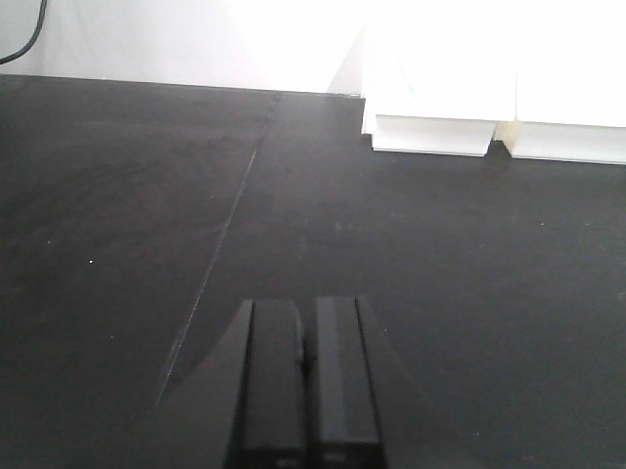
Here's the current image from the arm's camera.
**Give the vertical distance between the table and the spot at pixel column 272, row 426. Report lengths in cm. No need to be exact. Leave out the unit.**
17

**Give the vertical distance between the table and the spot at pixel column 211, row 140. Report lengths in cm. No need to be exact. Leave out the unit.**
0

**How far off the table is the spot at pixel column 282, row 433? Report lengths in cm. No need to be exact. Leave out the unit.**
17

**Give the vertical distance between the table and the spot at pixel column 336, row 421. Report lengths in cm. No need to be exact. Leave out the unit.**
18

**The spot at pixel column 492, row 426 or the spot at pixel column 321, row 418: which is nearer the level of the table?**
spot at pixel column 492, row 426

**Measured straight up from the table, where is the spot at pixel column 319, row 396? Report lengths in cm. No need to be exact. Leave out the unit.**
17

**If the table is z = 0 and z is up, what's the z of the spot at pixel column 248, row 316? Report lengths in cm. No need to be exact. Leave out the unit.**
17

